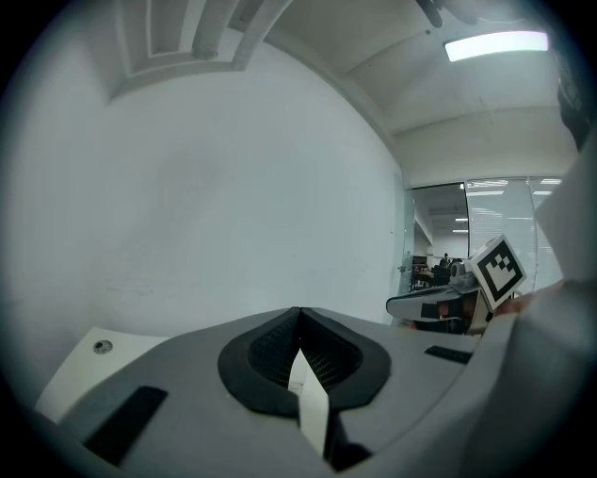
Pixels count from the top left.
Of the wall seen at x=232, y=205 and the point at x=295, y=128, the shallower in depth is the wall seen at x=232, y=205.
Of the point at x=191, y=280 and the point at x=262, y=201, the shallower in depth is the point at x=191, y=280.
Of the point at x=368, y=298 and the point at x=255, y=303, the shallower in depth is the point at x=255, y=303.
From where the picture was taken, the point at x=251, y=196 is about 22.4 in away.
The distance of the point at x=368, y=298 from the wall seen at x=232, y=205 is about 51.6 in.
The point at x=243, y=132 is at a depth of 20.6 in.
